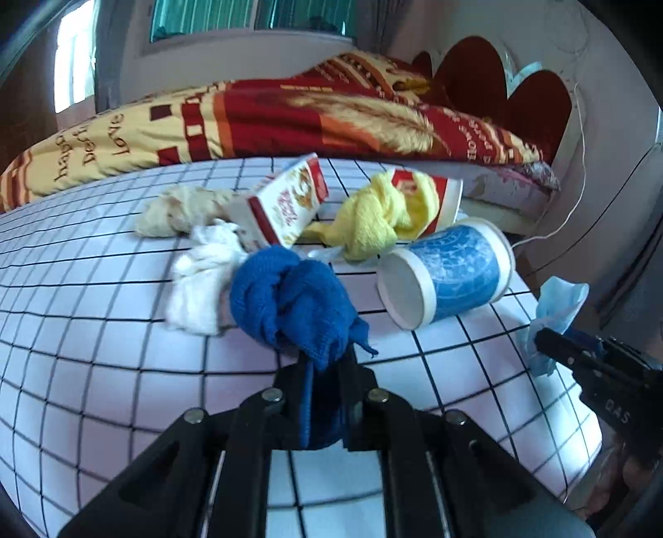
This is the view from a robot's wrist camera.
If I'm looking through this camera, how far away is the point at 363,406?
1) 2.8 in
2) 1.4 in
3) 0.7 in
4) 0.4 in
1
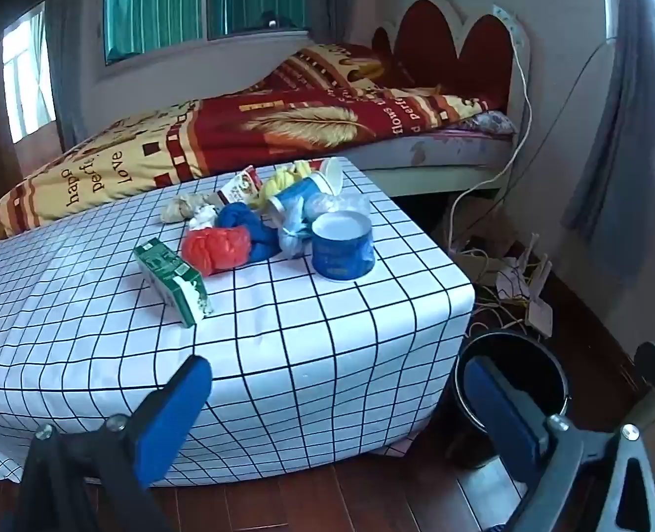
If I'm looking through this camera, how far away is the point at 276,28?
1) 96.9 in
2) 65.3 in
2
